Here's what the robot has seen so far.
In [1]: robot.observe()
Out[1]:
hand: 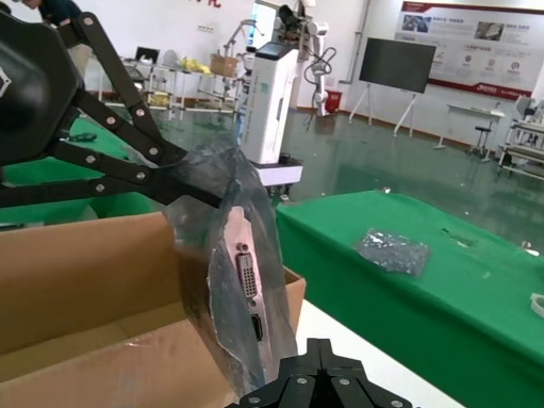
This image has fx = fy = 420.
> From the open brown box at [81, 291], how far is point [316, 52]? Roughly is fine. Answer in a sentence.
That's roughly 2.9 meters.
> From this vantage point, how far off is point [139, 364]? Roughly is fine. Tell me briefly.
0.4 meters.
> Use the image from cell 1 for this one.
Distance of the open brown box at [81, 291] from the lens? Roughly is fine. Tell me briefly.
Maybe 0.6 meters.
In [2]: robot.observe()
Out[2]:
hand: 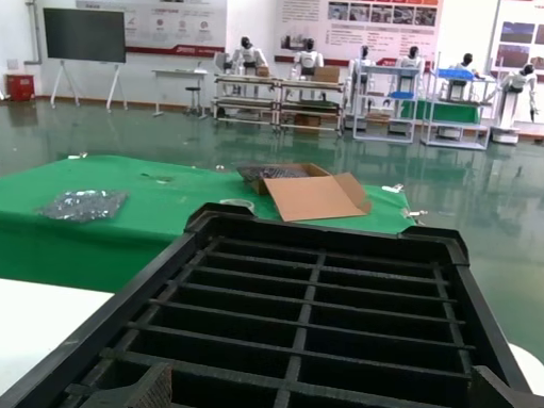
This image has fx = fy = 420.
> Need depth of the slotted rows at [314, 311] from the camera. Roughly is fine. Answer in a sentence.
It's about 0.4 meters away.
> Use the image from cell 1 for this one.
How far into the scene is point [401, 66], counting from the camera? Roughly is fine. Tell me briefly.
6.8 meters or so.
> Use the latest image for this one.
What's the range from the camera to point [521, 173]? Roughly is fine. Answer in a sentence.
That's 4.9 meters.
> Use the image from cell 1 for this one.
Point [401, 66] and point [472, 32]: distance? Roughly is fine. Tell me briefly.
Roughly 1.2 meters in a straight line.
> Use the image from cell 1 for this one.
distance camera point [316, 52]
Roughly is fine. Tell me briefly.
3.1 meters or so.
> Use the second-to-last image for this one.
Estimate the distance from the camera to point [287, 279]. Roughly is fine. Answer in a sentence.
It's 0.5 meters away.
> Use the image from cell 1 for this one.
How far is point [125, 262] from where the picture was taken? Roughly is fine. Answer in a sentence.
It's 0.6 meters away.
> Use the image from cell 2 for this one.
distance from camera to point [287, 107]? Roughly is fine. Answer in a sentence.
The depth is 6.1 meters.
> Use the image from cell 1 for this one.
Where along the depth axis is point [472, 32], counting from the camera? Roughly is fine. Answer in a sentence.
It's 6.4 meters away.
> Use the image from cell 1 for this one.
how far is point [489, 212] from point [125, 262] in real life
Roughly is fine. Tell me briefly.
approx 4.2 meters
